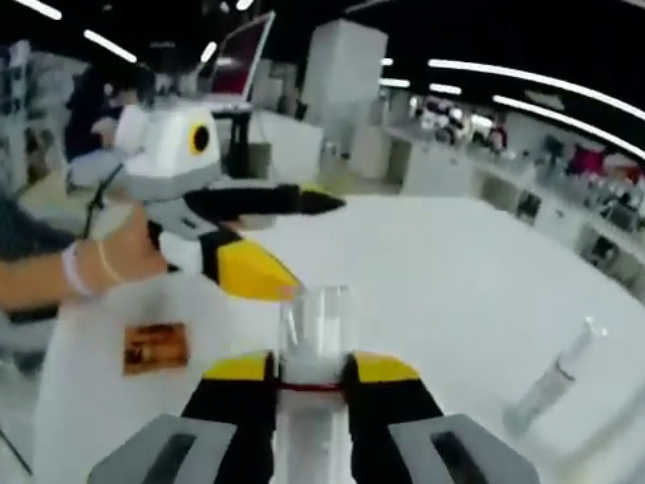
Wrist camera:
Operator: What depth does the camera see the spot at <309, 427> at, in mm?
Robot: 100
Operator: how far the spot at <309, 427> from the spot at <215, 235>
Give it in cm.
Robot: 11.1
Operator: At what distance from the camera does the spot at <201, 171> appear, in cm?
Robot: 21.3
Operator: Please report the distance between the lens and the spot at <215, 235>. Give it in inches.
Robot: 5.9
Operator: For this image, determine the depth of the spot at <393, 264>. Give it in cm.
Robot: 42.6
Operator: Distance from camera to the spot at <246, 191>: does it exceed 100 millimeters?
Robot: yes
